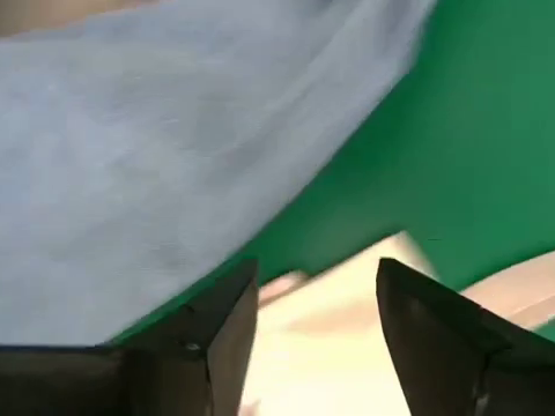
point-to-point distance point (312, 312)–point (382, 341) (mm):
47
d_depth(point (312, 312), point (495, 325)) (mm):
185
closer: point (227, 387) or point (275, 236):
point (227, 387)
point (161, 105) depth value (mm):
237
